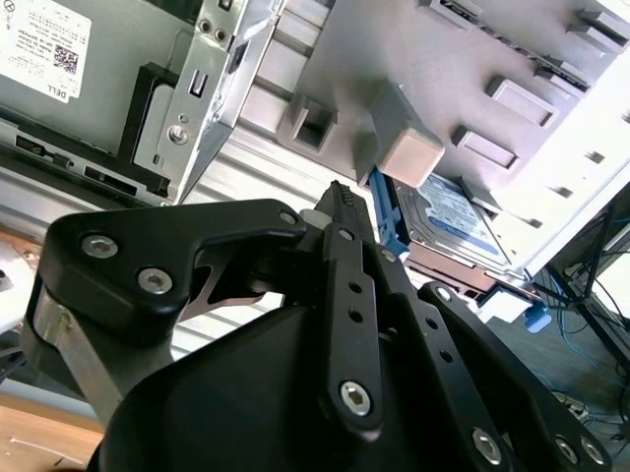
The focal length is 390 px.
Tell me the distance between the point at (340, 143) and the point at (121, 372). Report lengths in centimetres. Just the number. 31
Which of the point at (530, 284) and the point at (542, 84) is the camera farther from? point at (542, 84)
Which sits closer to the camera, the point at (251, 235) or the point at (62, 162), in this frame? point at (251, 235)
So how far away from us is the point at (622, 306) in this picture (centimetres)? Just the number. 132
